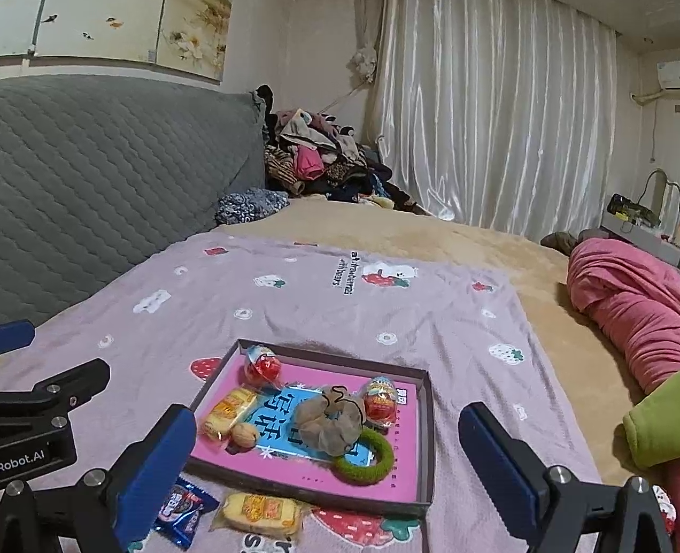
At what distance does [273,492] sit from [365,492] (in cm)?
10.2

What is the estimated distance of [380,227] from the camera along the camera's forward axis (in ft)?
4.300

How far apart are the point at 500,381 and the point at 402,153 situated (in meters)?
2.202

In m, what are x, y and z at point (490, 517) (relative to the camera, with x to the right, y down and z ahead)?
(0.172, 0.261, 0.263)

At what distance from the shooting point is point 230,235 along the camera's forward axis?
1.012 metres

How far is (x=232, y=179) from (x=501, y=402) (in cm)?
136.4

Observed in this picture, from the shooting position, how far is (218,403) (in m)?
0.377

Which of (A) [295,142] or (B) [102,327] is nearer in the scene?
(B) [102,327]

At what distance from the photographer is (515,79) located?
2.024 m

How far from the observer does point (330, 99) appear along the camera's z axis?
243.6cm

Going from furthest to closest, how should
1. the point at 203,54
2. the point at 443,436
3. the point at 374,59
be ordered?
1. the point at 374,59
2. the point at 203,54
3. the point at 443,436

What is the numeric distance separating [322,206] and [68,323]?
49.49 inches

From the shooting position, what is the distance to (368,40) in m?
2.168

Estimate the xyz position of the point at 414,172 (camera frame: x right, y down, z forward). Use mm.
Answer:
(559, -796, 2368)

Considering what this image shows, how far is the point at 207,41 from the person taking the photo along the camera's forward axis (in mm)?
1288

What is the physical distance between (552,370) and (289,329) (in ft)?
1.677

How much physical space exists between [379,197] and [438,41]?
4.809ft

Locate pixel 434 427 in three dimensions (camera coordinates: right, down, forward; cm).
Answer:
(12.0, 18.5, 36.7)

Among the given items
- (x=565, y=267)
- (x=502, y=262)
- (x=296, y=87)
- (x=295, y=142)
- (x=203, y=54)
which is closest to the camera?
(x=502, y=262)

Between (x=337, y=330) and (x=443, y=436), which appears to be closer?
(x=443, y=436)

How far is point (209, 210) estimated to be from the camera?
4.008ft

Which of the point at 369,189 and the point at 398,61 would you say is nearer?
the point at 369,189

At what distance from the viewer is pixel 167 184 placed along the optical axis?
0.965 m
